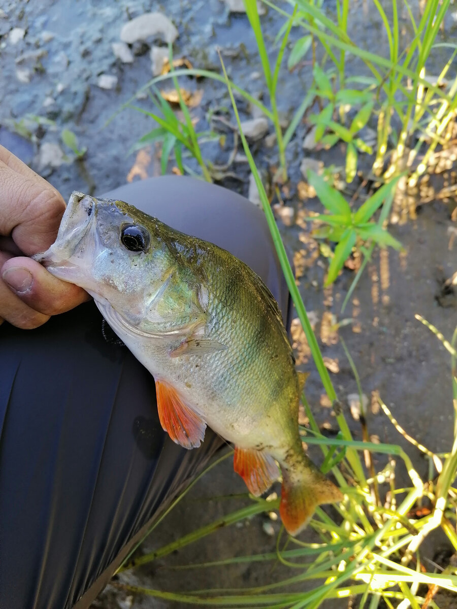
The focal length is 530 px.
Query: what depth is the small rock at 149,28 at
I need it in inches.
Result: Approximately 18 in.
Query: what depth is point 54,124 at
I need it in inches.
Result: Approximately 17 in.
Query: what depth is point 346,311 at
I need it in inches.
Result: Approximately 15 in.
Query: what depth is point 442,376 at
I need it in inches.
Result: Approximately 14 in.
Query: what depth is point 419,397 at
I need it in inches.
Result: Approximately 14 in.
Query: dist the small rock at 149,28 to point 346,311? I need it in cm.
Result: About 30 cm, straight-line.
